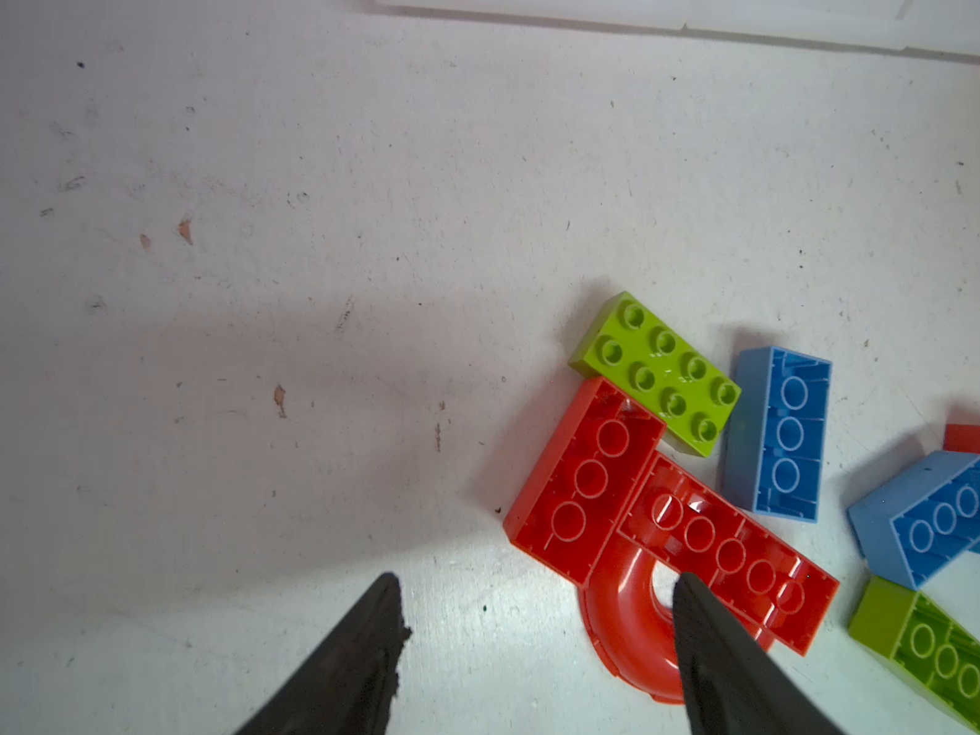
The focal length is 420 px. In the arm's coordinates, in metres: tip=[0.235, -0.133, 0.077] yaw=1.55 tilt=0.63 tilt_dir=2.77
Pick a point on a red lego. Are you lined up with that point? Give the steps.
Red lego: pixel (568, 508)
Going straight down, the gripper lands at: (489, 525)
Offset right in the image ~ 0.026 m
Offset up in the image ~ 0.009 m
Image right, in the arm's axes = (cos(yaw), sin(yaw)) = (cos(1.55), sin(1.55)) = (0.021, 1.000)
Image up, in the arm's axes = (-sin(yaw), cos(yaw)) = (-1.000, 0.021)
Move = offset right * image right + offset up * image up = 0.026 * (0.021, 1.000) + 0.009 * (-1.000, 0.021) = (-0.008, 0.026) m
New position = tip + move = (0.235, -0.133) + (-0.008, 0.026) = (0.227, -0.107) m
Length of the move = sqrt((-0.008)**2 + 0.026**2) = 0.027 m
Lined up (within 0.02 m)? 0.027 >= 0.02, so no
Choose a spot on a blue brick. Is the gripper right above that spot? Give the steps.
Blue brick: pixel (931, 514)
Going straight down, the gripper lands at: (489, 525)
Offset right in the image ~ 0.197 m
Offset up in the image ~ -0.003 m
Image right, in the arm's axes = (cos(yaw), sin(yaw)) = (cos(1.55), sin(1.55)) = (0.021, 1.000)
Image up, in the arm's axes = (-sin(yaw), cos(yaw)) = (-1.000, 0.021)
Move = offset right * image right + offset up * image up = 0.197 * (0.021, 1.000) + (-0.003) * (-1.000, 0.021) = (0.007, 0.197) m
New position = tip + move = (0.235, -0.133) + (0.007, 0.197) = (0.242, 0.064) m
Length of the move = sqrt(0.007**2 + 0.197**2) = 0.197 m
Lined up (within 0.02 m)? 0.197 >= 0.02, so no
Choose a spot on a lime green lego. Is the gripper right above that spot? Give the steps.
Lime green lego: pixel (902, 627)
Going straight down, the gripper lands at: (489, 525)
Offset right in the image ~ 0.174 m
Offset up in the image ~ -0.045 m
Image right, in the arm's axes = (cos(yaw), sin(yaw)) = (cos(1.55), sin(1.55)) = (0.021, 1.000)
Image up, in the arm's axes = (-sin(yaw), cos(yaw)) = (-1.000, 0.021)
Move = offset right * image right + offset up * image up = 0.174 * (0.021, 1.000) + (-0.045) * (-1.000, 0.021) = (0.049, 0.173) m
New position = tip + move = (0.235, -0.133) + (0.049, 0.173) = (0.284, 0.040) m
Length of the move = sqrt(0.049**2 + 0.173**2) = 0.180 m
Lined up (within 0.02 m)? 0.180 >= 0.02, so no
